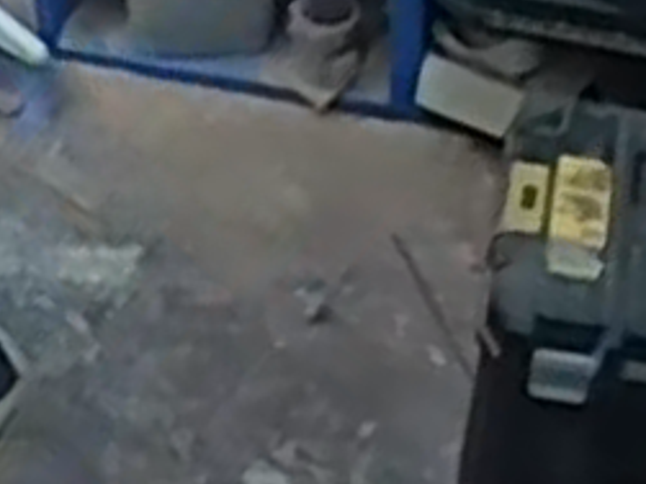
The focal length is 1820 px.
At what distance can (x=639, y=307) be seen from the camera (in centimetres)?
157.6

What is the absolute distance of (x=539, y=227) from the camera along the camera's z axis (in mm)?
1647

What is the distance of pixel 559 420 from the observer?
1.65 metres

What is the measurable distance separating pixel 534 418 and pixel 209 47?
2.297 ft

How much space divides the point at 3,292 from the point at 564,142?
639 mm

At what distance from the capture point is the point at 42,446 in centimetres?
176.9

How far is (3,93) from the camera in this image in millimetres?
2127

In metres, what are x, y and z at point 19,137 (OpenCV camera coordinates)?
(-0.353, -0.122, 2.150)

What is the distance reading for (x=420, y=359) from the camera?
1898 mm

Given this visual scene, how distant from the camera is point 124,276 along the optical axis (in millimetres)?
2003

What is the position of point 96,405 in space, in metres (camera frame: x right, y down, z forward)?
(-0.223, 0.161, 1.831)

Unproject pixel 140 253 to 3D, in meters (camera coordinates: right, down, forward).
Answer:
(-0.199, 0.012, 2.015)

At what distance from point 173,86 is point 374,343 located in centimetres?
45.7

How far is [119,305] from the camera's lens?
198.1 cm

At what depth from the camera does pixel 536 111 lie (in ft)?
5.83
